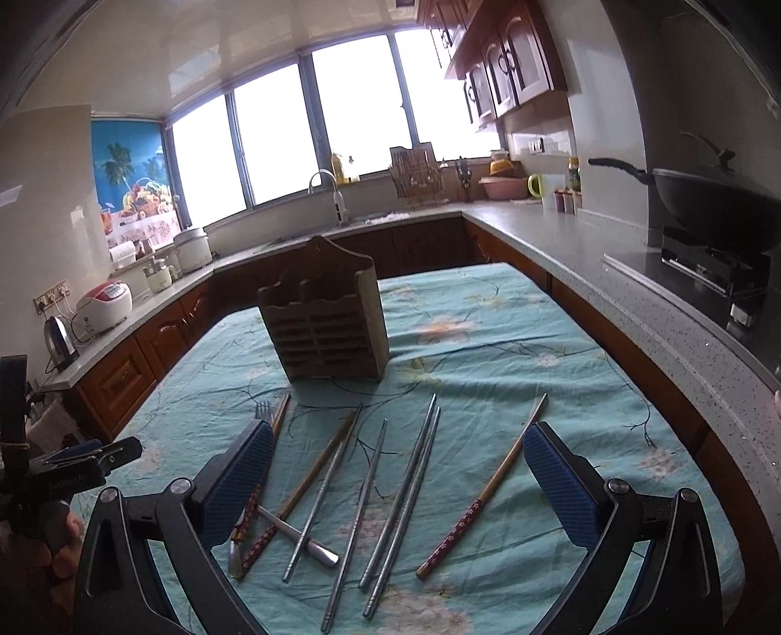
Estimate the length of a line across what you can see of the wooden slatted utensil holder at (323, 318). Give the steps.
Real size ≈ 18.6 cm
Edge pixels: (308, 241), (332, 377)
Size in pixels = √((332 - 308)² + (377 - 241)²) = 138 px
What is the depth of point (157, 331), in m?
1.046
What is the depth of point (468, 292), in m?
0.570
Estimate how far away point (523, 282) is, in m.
0.562
